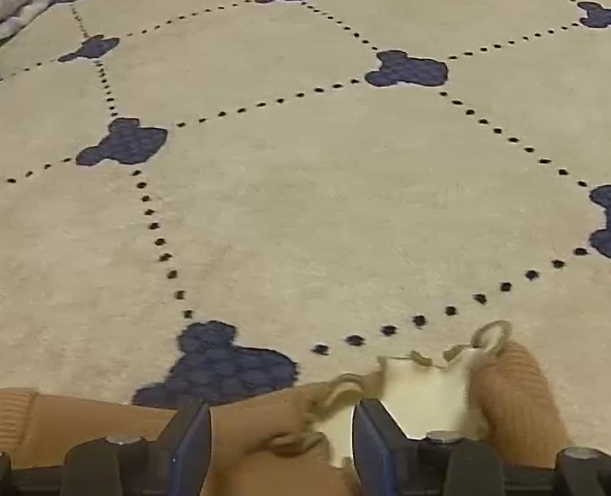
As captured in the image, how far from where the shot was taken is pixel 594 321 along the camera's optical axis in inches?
9.32

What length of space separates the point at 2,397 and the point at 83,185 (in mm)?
197

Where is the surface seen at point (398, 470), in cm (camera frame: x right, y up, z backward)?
(1.4, -3.4, -9.3)

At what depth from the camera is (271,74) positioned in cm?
45.3

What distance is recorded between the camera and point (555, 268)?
265mm

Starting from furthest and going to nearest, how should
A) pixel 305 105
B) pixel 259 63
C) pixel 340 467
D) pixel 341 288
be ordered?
1. pixel 259 63
2. pixel 305 105
3. pixel 341 288
4. pixel 340 467

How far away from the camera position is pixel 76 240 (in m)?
0.32

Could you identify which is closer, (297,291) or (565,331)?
(565,331)

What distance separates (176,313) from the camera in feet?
0.88

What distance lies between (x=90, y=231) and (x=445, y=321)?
0.19 m

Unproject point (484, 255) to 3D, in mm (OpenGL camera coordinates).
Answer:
(81, -3, -279)

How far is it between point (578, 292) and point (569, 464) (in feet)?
0.61

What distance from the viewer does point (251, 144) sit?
37.6 centimetres

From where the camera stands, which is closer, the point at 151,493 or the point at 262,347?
the point at 151,493

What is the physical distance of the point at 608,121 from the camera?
13.98 inches

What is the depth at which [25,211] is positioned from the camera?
35.0cm

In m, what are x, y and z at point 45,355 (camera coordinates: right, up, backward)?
(-0.112, -0.046, -0.256)

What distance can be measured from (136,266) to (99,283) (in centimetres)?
2.0

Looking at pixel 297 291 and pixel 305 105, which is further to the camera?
pixel 305 105

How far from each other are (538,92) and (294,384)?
273mm

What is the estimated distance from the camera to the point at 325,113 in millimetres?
396

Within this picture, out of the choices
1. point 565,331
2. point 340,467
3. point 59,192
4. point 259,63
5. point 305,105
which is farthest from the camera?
point 259,63

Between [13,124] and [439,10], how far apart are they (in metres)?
0.37
